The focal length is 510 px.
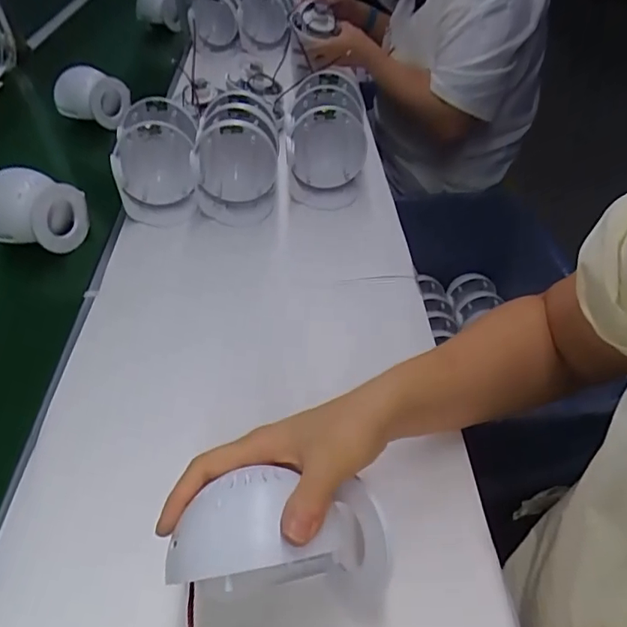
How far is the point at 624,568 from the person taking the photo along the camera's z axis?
0.775ft

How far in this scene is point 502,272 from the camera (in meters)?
1.249

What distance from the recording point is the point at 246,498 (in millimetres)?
285

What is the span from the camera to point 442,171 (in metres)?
0.988

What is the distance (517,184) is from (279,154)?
67.5cm

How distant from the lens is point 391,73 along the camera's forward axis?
80.8cm

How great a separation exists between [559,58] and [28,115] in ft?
4.255

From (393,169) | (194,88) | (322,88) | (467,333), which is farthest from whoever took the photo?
(393,169)

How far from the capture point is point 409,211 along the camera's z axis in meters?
1.043

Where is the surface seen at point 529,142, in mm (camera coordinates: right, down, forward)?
(452, -357, 1070)

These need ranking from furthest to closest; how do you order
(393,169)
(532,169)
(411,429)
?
(532,169), (393,169), (411,429)

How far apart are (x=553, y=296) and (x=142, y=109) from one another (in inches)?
22.66

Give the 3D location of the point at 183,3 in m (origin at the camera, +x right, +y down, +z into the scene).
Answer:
(-0.328, -0.783, 1.289)

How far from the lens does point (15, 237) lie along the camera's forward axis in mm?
636

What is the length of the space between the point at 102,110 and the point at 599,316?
0.895 meters

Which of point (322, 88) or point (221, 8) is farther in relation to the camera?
point (221, 8)

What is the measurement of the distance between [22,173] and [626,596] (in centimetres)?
70.5

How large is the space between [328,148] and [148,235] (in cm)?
27.1

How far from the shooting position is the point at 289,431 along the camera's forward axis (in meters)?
0.333

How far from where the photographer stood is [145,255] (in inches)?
27.59

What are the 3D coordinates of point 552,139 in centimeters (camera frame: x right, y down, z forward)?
(55.9, -40.8, 119.4)

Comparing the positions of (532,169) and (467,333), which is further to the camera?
(532,169)

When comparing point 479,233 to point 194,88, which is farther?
point 479,233
